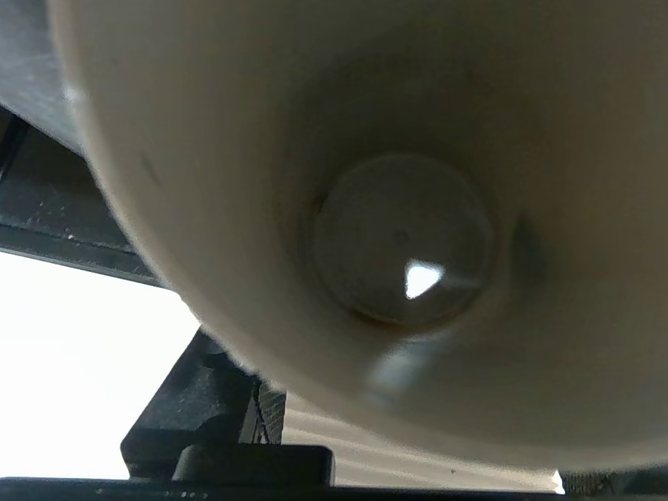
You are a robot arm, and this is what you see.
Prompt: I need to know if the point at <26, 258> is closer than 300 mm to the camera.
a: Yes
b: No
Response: a: Yes

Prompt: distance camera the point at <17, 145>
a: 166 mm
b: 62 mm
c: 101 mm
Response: a: 166 mm

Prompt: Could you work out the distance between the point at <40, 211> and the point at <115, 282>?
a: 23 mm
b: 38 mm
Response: b: 38 mm

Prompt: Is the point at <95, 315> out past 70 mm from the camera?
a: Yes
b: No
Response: a: Yes

